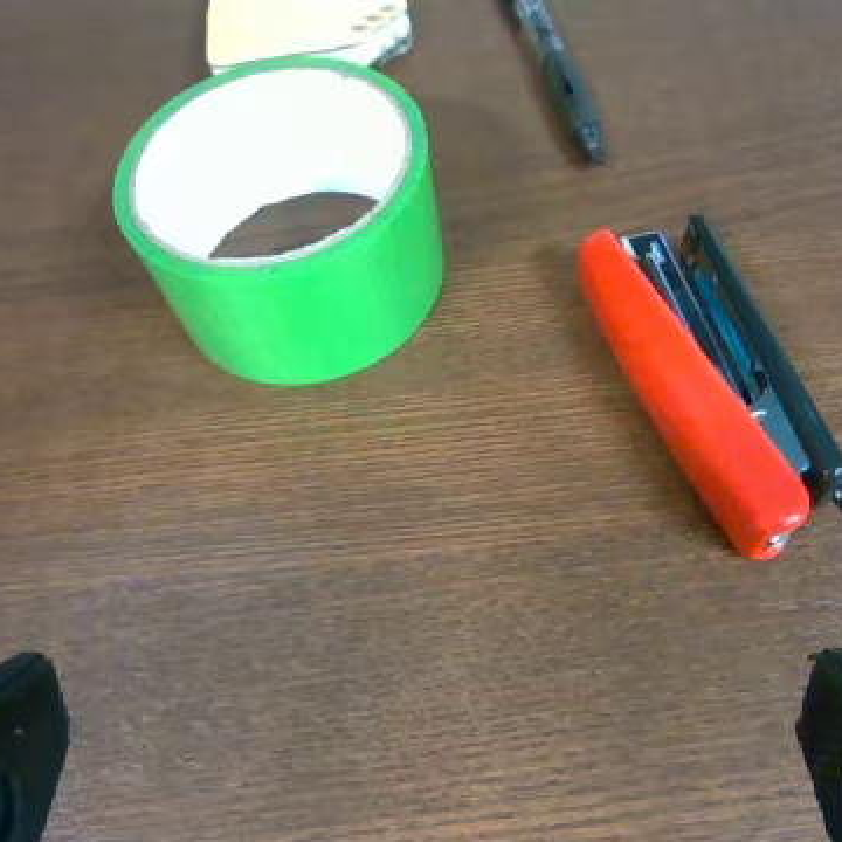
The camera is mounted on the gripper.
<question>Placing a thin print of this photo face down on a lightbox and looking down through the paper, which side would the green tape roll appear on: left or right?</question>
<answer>right</answer>
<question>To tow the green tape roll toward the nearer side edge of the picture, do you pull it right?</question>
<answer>no</answer>
